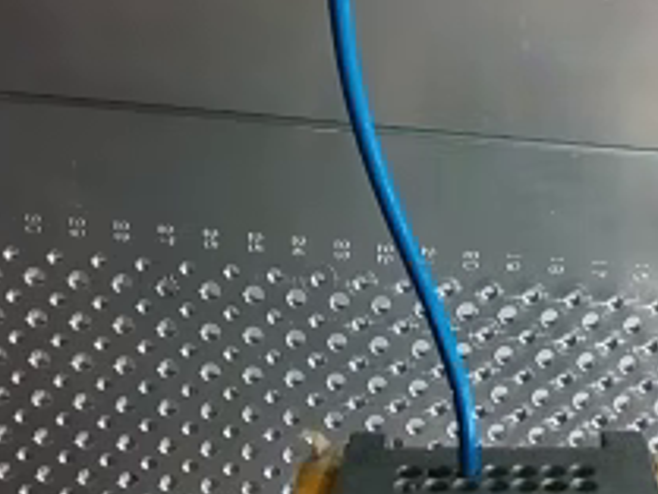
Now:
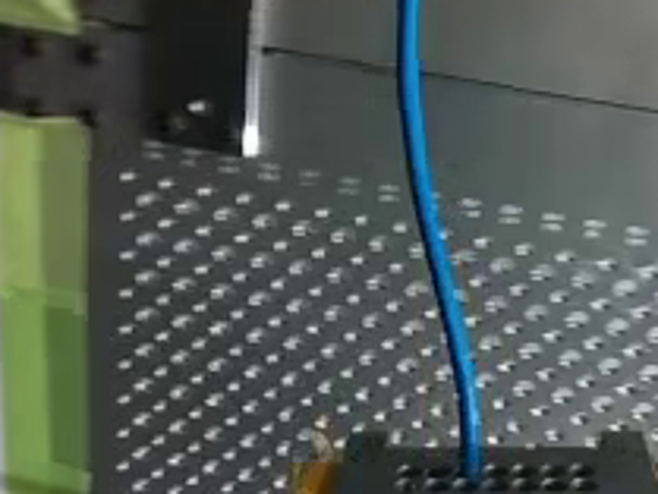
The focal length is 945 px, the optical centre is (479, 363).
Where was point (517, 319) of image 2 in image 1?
[236, 347]
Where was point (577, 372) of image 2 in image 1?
[305, 395]
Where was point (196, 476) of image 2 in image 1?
out of view
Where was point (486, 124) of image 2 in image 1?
[172, 150]
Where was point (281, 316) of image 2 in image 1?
out of view
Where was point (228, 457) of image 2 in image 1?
out of view
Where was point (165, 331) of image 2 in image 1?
out of view
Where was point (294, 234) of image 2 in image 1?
out of view
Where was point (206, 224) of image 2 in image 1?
out of view
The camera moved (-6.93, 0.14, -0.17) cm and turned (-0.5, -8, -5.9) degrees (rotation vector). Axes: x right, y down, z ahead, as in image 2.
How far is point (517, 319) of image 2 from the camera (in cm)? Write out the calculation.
Same point in image 1: (236, 347)
Lens distortion: small
Without the rotation = (236, 347) rotated by (0.5, 8, 5.9) degrees = (376, 322)
Parallax in x = 376 − 517 = -141 px
Pixels from centre = 376 − 479 = -103 px
Depth = (focal length × move right − pixels from centre × move ahead) / parallax = (945 × (-6.93) − (-103) × (-0.17)) / (-141) = (-6548.85 − 17.51) / (-141) = -6566.36 / (-141) = 46.6 cm
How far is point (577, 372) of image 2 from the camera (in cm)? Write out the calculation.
Same point in image 1: (305, 395)
Lens distortion: small
Without the rotation = (305, 395) rotated by (0.5, 8, 5.9) degrees = (437, 375)
Parallax in x = 437 − 577 = -140 px
Pixels from centre = 437 − 479 = -42 px
Depth = (focal length × move right − pixels from centre × move ahead) / parallax = (945 × (-6.93) − (-42) × (-0.17)) / (-140) = (-6548.85 − 7.14) / (-140) = -6555.99 / (-140) = 46.8 cm
